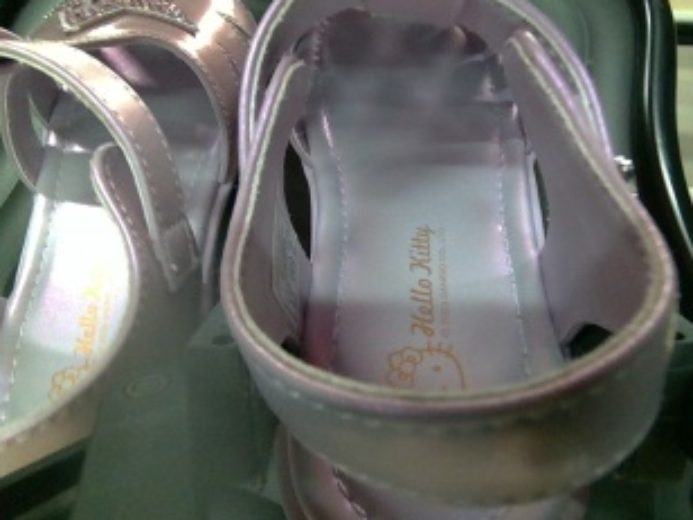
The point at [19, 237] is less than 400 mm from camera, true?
Yep

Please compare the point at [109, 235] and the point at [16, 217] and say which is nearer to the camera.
Of the point at [109, 235] and the point at [16, 217], the camera is closer to the point at [109, 235].

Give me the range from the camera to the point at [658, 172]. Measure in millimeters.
The point at [658, 172] is at a depth of 143 mm.

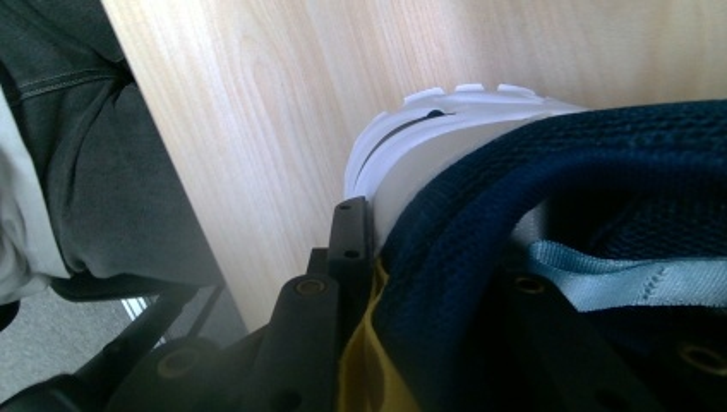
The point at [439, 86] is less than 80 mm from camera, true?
Nope

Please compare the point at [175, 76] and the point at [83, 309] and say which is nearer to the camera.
Of the point at [175, 76] and the point at [83, 309], the camera is closer to the point at [175, 76].

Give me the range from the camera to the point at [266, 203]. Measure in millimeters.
The point at [266, 203] is at a depth of 220 mm.

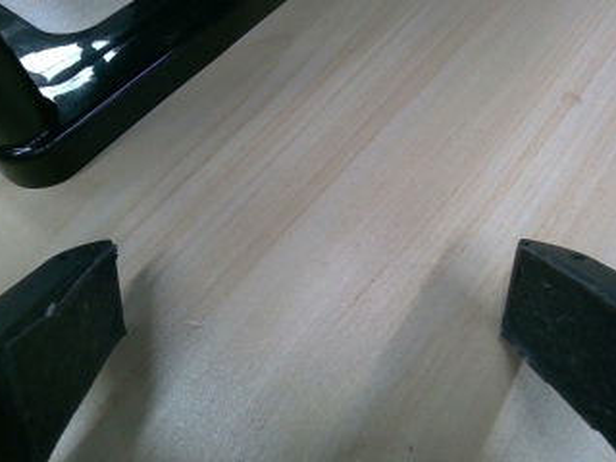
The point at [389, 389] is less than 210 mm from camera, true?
Yep

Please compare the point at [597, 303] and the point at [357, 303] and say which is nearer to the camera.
Of the point at [597, 303] and the point at [357, 303], the camera is closer to the point at [597, 303].

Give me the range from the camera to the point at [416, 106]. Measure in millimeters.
The point at [416, 106] is at a depth of 133 mm.

